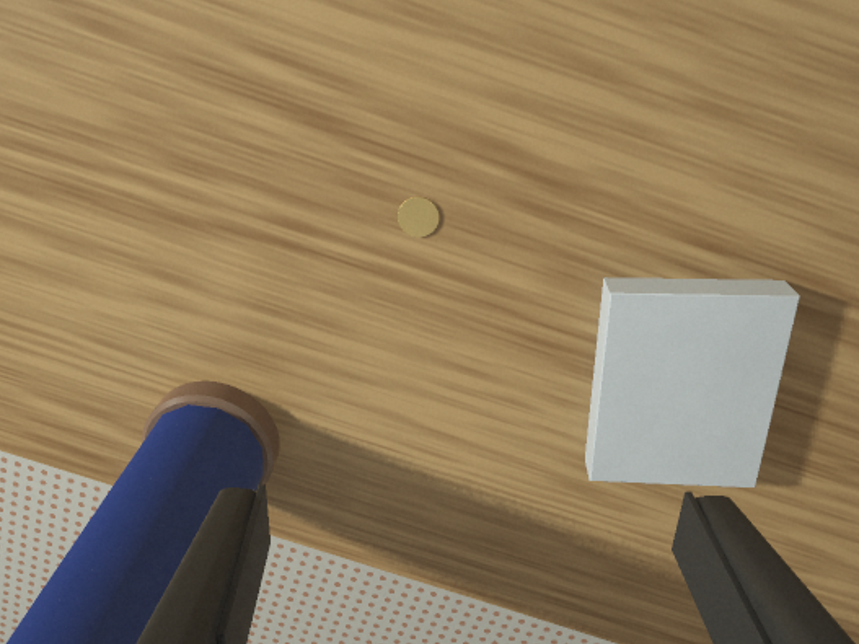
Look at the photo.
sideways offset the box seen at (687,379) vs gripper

15.0 cm to the right, more or less.

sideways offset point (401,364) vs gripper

1.5 cm to the left, more or less.

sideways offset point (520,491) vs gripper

6.7 cm to the right, more or less.

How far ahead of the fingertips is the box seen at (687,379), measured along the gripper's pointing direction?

Around 25.7 cm forward.

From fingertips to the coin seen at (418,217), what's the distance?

29.6 cm away.

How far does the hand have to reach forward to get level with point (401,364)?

Close to 29.4 cm.

